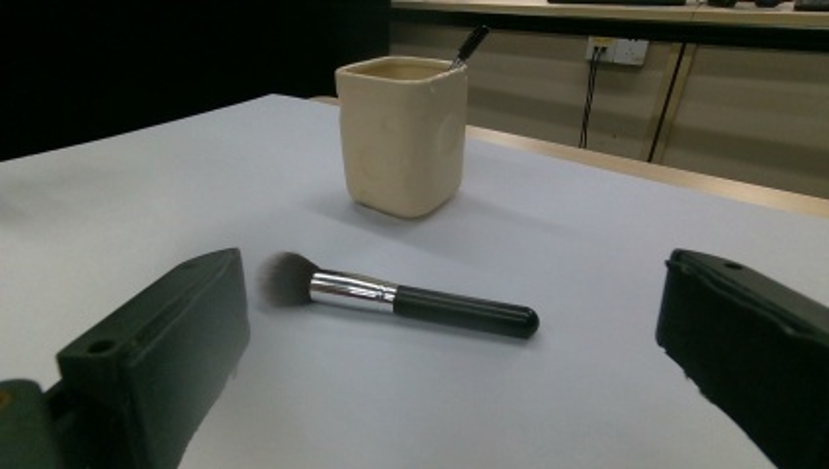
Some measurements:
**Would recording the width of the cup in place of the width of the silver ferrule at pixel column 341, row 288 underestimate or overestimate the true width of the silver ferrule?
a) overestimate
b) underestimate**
a

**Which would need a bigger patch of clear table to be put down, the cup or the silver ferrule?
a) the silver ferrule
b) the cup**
b

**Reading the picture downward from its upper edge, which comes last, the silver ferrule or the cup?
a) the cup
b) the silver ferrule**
b

